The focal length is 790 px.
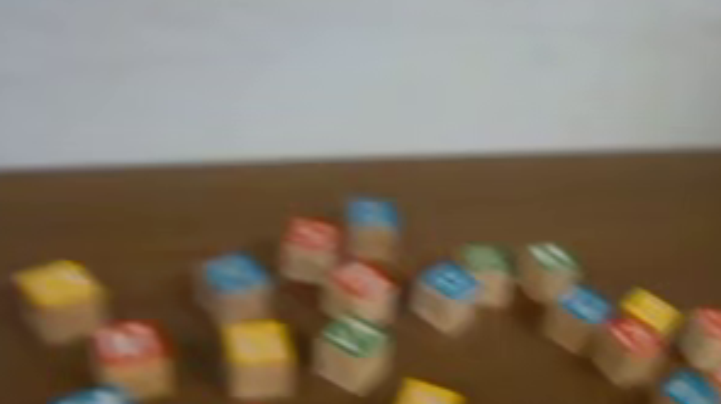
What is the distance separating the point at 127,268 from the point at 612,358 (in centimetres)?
31.9

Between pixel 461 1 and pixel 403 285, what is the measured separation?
0.230 m

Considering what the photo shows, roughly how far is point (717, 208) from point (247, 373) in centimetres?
48.2

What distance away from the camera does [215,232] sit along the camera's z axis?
22.87 inches

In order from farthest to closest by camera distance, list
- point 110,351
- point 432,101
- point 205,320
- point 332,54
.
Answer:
point 432,101, point 332,54, point 205,320, point 110,351

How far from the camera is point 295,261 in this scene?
0.540 meters

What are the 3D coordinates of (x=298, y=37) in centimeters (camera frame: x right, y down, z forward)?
(-4.2, -11.8, 61.2)

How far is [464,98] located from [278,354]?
1.044 feet

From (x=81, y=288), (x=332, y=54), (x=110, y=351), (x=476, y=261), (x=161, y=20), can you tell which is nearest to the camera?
(x=110, y=351)

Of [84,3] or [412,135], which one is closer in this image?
[84,3]

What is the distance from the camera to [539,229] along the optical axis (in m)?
0.637

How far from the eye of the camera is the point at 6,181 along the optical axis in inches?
23.64

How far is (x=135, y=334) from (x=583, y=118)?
45.8 centimetres

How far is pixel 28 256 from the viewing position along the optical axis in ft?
1.771

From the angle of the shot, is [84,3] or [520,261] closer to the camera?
[84,3]

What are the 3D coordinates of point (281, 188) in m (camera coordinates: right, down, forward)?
(-0.058, -0.009, 0.637)

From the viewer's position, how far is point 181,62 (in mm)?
601

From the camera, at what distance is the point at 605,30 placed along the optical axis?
681 millimetres

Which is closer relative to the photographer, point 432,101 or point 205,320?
point 205,320

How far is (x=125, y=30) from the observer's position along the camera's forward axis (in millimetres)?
577

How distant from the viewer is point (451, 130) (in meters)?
0.698

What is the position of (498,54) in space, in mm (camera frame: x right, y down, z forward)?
(115, -122, 666)

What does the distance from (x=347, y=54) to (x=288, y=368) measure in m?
0.271
